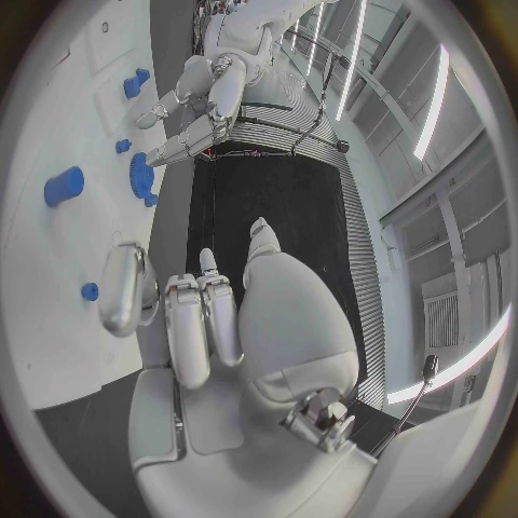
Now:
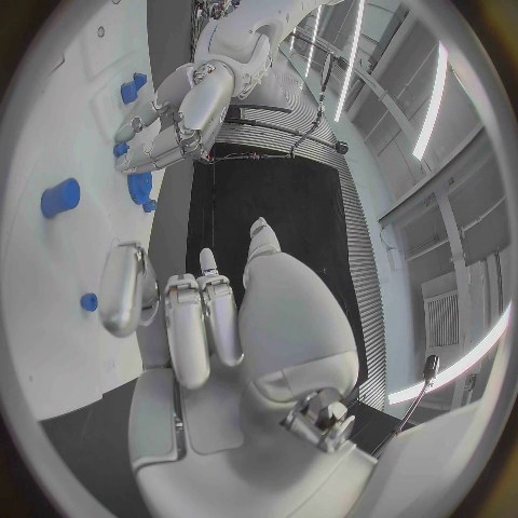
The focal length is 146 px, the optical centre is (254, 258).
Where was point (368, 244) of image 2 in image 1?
[368, 243]
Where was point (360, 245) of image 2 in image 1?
[361, 244]
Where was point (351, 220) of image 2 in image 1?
[351, 219]
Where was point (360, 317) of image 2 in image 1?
[360, 317]
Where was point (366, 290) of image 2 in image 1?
[366, 289]
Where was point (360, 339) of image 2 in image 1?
[360, 339]
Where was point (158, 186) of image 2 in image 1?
[159, 181]
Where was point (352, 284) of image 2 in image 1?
[352, 283]
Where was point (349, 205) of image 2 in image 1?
[349, 204]
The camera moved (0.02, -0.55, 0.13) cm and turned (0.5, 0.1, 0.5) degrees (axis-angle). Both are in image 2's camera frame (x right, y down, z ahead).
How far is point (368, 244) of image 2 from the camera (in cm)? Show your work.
Same point in image 1: (368, 243)
Lens distortion: too large to triangulate
Depth by eye ≈ 134.4 cm
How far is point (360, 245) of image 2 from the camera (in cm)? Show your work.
Same point in image 1: (361, 244)
Lens distortion: too large to triangulate
Depth by eye ≈ 130.1 cm
